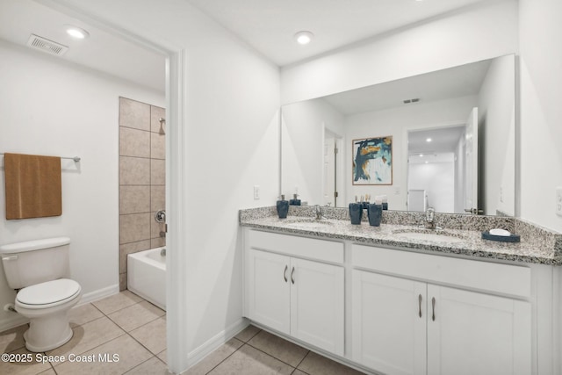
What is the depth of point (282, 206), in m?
2.21
